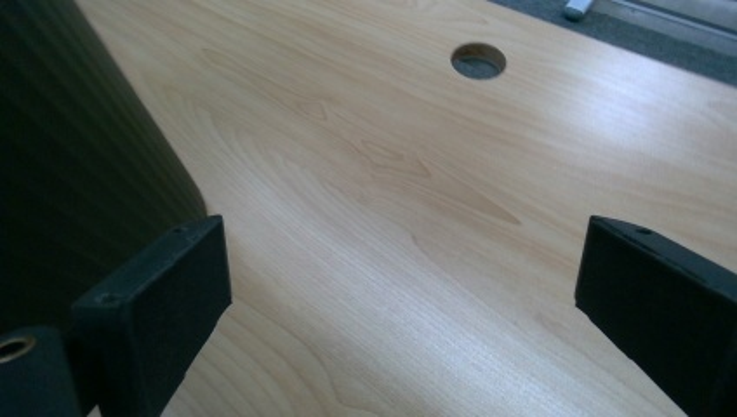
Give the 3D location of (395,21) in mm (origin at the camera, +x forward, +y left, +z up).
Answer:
(367, -28, 183)

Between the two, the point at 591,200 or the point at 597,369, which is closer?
the point at 597,369

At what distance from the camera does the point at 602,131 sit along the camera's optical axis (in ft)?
0.974

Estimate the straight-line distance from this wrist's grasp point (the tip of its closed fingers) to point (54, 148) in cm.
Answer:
12.4

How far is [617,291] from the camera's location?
0.080m

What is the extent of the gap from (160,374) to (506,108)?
309 millimetres

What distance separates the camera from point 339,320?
23.6 cm

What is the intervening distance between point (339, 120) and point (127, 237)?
0.596ft

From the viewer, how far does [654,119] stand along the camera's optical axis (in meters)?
0.300

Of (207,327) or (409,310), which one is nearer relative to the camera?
(207,327)

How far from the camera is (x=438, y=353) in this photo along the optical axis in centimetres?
22.5

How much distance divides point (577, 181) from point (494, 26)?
0.585 feet

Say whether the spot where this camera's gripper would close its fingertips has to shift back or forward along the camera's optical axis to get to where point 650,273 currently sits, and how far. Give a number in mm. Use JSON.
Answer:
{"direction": "back", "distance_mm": 41}

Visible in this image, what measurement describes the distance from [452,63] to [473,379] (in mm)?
262

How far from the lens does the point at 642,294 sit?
0.074m

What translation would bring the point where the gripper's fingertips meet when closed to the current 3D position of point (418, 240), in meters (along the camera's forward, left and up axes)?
(0.146, -0.026, -0.013)

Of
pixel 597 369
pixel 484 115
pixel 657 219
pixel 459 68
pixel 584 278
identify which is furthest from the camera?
pixel 459 68

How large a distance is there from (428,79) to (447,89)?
2.0 centimetres

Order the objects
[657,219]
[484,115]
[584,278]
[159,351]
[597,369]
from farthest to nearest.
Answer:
[484,115] → [657,219] → [597,369] → [584,278] → [159,351]

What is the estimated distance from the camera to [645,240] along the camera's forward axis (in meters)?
0.075

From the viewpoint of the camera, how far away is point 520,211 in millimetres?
266

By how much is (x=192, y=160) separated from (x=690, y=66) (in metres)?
1.504

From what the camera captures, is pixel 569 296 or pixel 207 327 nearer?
pixel 207 327

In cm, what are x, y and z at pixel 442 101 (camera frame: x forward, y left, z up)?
(31.6, -6.3, 9.0)

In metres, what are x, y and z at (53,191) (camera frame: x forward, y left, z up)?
(0.133, 0.112, 0.006)

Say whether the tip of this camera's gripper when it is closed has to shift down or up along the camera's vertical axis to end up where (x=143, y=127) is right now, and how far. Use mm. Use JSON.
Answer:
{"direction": "up", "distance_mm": 50}

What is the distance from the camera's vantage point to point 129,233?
177 millimetres
